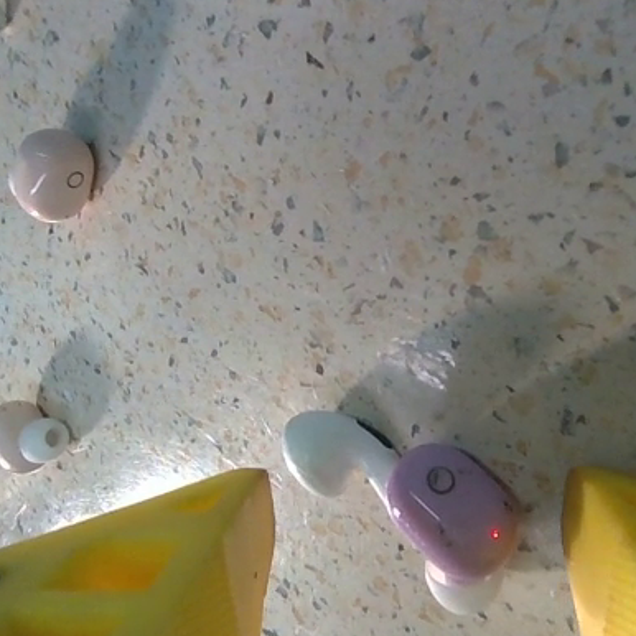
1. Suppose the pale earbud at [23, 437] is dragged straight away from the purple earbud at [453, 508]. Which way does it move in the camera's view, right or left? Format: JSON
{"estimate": "left"}
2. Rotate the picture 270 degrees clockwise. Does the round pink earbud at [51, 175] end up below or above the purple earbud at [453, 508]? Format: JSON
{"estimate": "below"}
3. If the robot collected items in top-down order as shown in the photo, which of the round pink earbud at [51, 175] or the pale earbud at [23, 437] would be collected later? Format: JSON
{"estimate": "the pale earbud"}
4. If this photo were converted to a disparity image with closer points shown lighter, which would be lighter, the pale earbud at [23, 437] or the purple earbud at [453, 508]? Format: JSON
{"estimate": "the purple earbud"}
